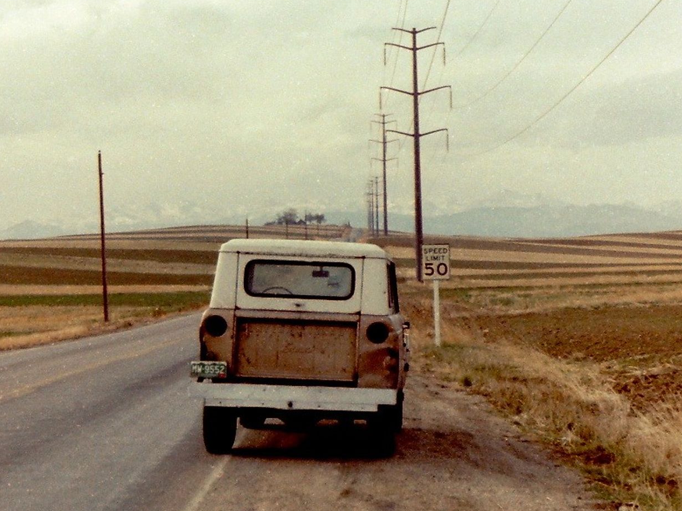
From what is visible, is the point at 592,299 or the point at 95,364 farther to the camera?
the point at 592,299

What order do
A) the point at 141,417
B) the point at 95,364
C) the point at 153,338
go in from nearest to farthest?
the point at 141,417
the point at 95,364
the point at 153,338

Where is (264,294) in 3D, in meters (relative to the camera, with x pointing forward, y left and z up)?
(10.11, 0.83, -0.43)

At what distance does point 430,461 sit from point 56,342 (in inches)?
972

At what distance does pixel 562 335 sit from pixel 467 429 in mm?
19218

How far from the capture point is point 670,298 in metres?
47.1

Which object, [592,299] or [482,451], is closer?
[482,451]

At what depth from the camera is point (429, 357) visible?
22.2m

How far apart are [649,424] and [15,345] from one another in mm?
23572

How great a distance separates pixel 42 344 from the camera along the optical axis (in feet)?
100

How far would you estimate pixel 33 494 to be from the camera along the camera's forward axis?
8.13m

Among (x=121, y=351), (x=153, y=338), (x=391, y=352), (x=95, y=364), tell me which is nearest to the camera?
(x=391, y=352)

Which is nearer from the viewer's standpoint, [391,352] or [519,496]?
[519,496]

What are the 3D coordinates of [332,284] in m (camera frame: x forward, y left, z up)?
(10.19, 0.09, -0.32)

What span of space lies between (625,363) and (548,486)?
45.8 ft

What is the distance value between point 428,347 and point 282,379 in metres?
14.7

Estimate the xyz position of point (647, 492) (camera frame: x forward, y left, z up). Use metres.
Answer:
(8.17, -2.69, -2.09)

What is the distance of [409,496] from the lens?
8.15m

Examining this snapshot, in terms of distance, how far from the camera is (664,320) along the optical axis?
3417 cm

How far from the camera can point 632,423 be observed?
11.9 metres

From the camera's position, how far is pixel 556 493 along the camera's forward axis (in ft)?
27.3

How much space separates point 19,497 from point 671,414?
9.26 metres

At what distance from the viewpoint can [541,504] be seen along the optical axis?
7.87m
